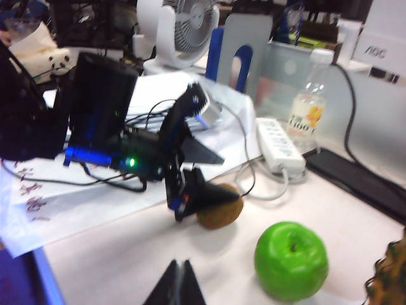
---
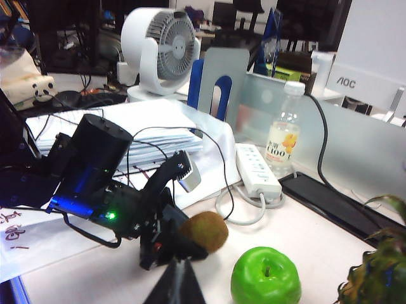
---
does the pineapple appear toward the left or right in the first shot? right
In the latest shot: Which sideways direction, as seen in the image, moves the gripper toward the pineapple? right
